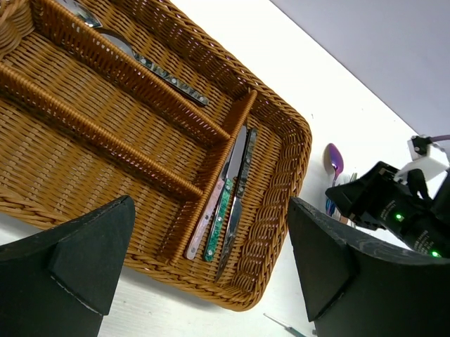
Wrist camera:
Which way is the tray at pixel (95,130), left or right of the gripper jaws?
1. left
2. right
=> 1.
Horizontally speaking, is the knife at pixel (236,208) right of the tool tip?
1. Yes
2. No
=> 1.
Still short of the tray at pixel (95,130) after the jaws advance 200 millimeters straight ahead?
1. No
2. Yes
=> 1.
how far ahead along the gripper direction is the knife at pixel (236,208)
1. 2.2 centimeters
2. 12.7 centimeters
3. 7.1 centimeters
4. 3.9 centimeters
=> 2.
